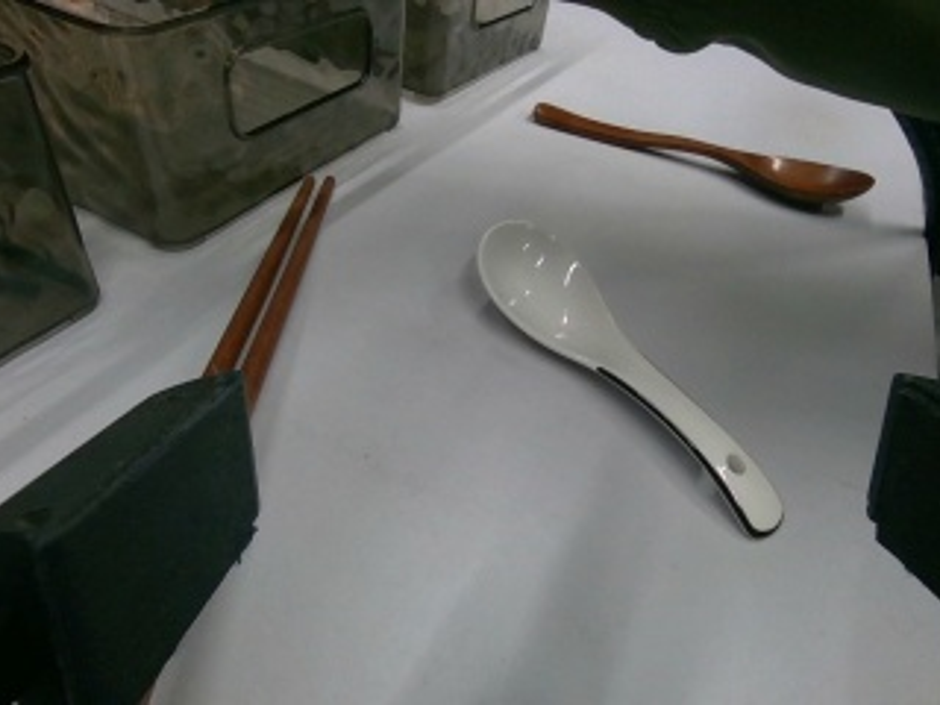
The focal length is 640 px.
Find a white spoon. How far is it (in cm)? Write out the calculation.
Location: (618, 365)
Endpoints: (485, 231), (778, 524)
Size in pixels = √((778 - 485)² + (524 - 231)²) = 414 px
True size ≈ 13.4 cm
Distance from the camera = focal length × true size / size in pixels = 640 × 13.4 / 414 = 20.7 cm
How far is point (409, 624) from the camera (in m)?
0.149
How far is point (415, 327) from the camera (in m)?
0.222
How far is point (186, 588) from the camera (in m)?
0.071
